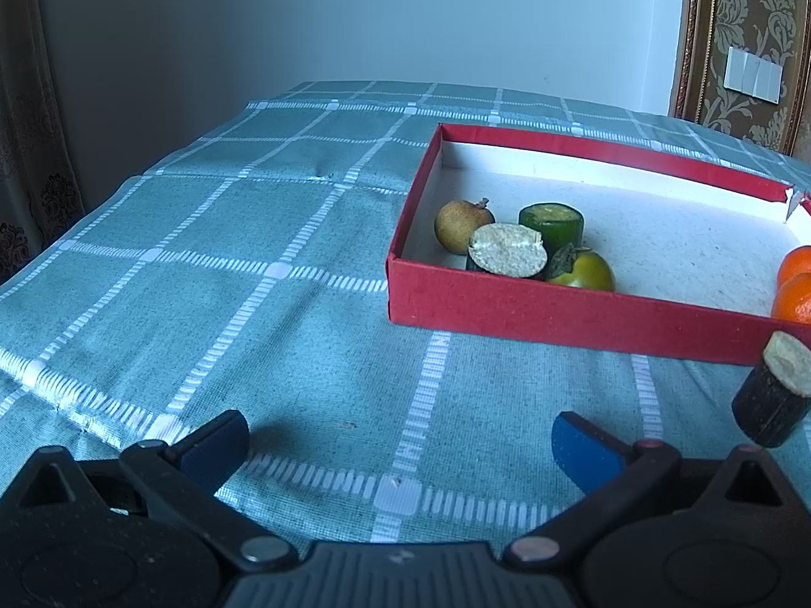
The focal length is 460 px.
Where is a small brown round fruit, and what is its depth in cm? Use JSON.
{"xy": [457, 219], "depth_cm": 22.8}
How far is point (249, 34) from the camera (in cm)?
69.3
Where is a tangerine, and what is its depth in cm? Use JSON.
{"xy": [790, 305], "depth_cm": 16.5}
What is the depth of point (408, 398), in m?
0.171
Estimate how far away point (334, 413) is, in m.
0.164
